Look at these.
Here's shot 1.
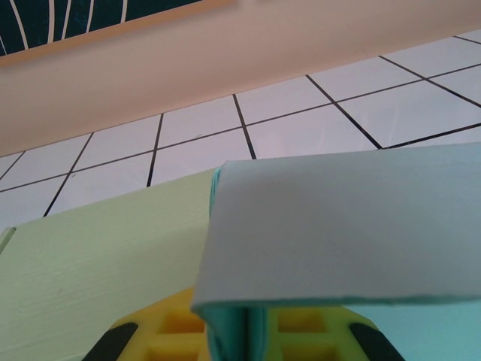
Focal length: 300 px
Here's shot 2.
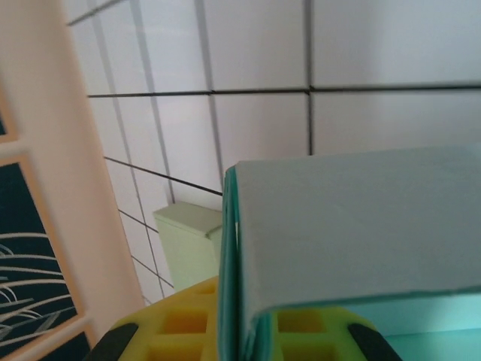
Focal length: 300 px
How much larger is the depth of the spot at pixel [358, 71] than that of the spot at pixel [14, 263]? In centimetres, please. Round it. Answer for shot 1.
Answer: 20
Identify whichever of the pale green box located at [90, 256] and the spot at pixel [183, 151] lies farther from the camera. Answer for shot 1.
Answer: spot at pixel [183, 151]
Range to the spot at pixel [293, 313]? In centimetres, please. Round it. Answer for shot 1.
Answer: 7
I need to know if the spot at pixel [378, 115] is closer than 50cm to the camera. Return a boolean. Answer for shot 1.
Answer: True
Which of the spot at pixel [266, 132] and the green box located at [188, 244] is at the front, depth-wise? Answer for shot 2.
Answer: spot at pixel [266, 132]
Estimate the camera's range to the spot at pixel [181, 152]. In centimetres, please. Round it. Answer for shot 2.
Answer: 33
